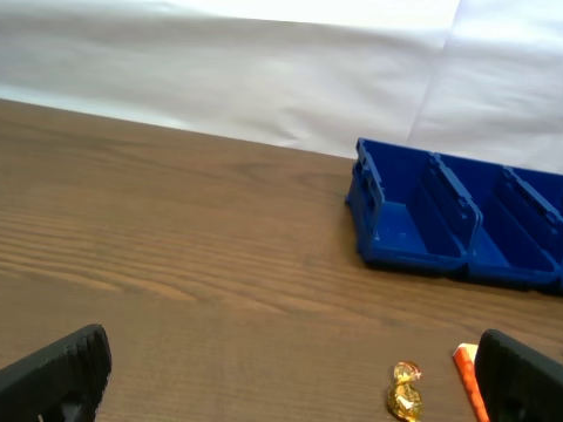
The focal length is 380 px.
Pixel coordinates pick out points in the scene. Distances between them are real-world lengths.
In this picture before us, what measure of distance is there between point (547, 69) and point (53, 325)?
2.283 feet

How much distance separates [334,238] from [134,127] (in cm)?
36.4

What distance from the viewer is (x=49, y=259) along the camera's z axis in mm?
330

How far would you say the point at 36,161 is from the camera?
0.460 meters

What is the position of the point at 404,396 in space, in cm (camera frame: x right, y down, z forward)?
(8.5, 12.8, 26.0)

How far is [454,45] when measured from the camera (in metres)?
0.542

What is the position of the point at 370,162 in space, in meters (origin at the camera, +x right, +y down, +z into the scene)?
(0.101, -0.055, 0.433)

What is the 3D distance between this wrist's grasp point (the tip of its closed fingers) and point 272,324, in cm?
22.2

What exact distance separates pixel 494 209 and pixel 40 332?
512mm

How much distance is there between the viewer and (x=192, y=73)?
56.7 centimetres

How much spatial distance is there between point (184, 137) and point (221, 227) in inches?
9.39

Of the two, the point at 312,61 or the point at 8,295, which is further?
the point at 312,61

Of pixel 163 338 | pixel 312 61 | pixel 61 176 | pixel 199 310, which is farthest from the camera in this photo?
pixel 312 61

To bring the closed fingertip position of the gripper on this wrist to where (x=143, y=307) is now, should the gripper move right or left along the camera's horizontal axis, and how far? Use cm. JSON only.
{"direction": "left", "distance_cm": 11.1}

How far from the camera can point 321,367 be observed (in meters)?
0.283

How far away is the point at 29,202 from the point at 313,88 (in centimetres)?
40.1

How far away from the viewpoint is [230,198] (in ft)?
1.524

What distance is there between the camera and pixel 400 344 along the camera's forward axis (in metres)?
0.315

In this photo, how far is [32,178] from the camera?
0.427 m

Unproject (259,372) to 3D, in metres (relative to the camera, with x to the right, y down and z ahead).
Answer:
(-0.015, 0.116, 0.272)

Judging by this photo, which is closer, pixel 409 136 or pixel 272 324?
pixel 272 324

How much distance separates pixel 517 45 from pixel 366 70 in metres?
0.219

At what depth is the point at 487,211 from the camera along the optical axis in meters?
0.507

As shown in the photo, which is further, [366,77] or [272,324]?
[366,77]

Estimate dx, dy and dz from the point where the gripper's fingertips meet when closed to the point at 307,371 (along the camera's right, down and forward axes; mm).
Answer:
(18, 82, 183)

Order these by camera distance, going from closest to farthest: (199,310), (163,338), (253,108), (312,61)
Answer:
(163,338) → (199,310) → (312,61) → (253,108)

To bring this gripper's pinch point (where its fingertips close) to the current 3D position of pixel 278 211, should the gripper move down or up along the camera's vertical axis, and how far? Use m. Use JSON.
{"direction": "up", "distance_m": 0.035}
